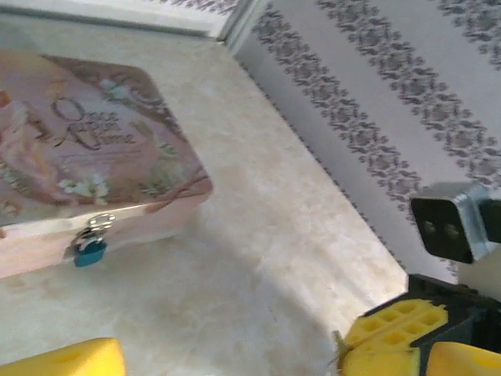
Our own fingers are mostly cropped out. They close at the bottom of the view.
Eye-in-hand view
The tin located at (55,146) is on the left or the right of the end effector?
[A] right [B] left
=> [B] left
